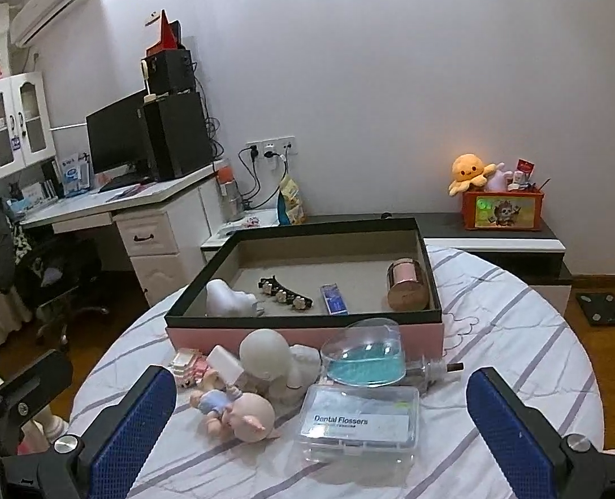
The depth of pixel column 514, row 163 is 1.29 m.
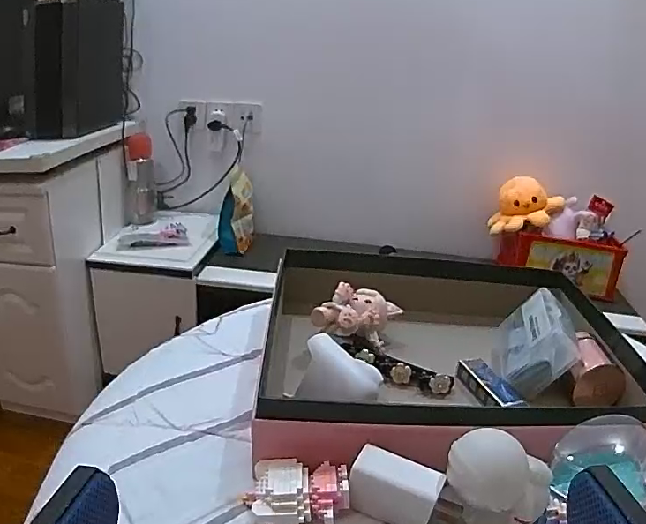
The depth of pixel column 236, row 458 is 0.32 m.
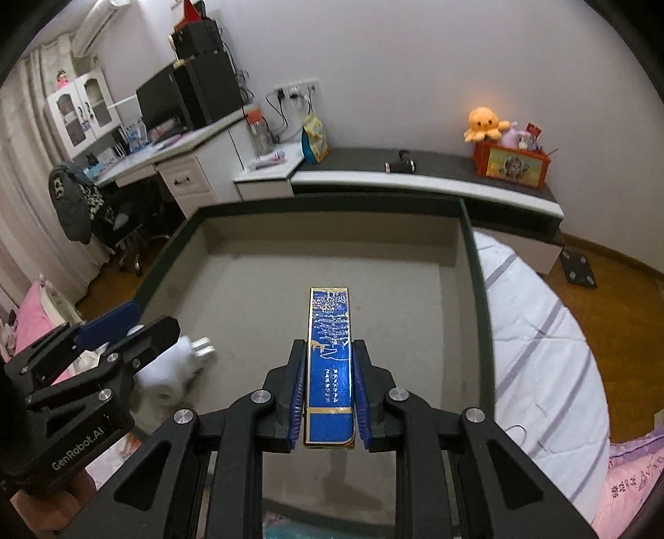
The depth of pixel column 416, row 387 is 0.15 m.
